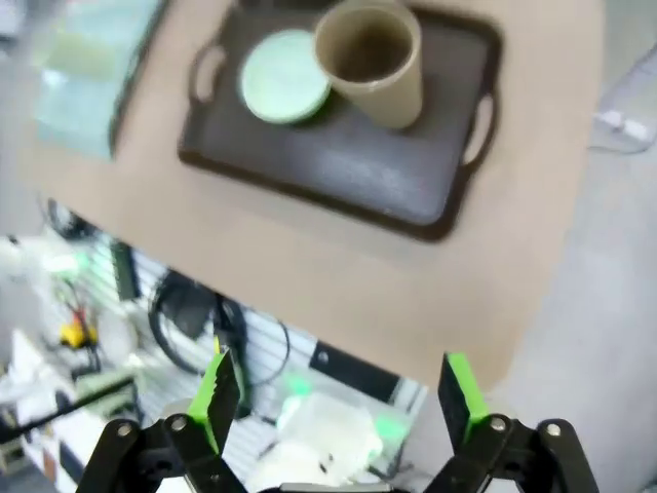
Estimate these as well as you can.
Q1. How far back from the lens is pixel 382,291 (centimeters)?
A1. 43.3 centimeters

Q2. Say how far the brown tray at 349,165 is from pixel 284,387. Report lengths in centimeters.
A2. 41.4 centimeters

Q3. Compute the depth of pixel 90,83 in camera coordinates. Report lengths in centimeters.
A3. 57.3 centimeters

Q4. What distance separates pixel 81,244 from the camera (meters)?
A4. 0.787 meters

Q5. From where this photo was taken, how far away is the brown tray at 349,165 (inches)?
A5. 17.1 inches

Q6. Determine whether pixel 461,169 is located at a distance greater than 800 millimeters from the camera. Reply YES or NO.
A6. NO

